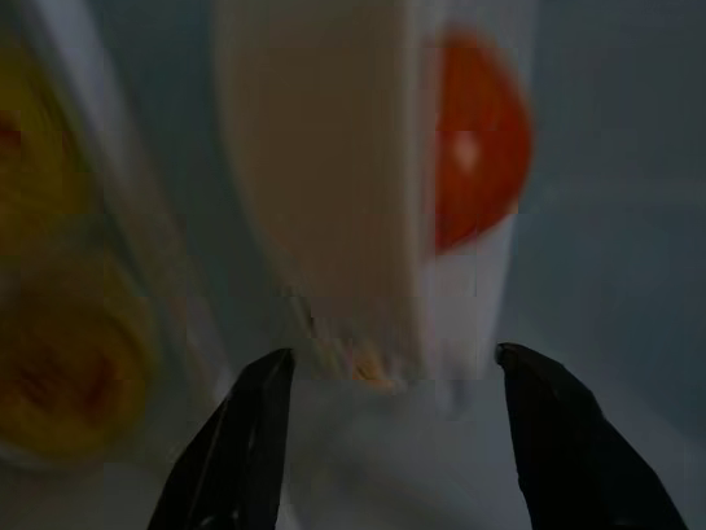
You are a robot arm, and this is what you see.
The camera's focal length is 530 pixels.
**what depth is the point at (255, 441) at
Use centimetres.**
7.8 centimetres or so.

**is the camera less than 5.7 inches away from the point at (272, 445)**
Yep

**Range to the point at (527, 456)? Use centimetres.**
About 9.3 centimetres from the camera.

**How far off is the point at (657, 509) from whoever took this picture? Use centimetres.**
Approximately 6.7 centimetres.

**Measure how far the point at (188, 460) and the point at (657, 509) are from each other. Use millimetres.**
Best guess: 63 millimetres.

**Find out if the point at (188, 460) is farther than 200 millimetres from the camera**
Nope

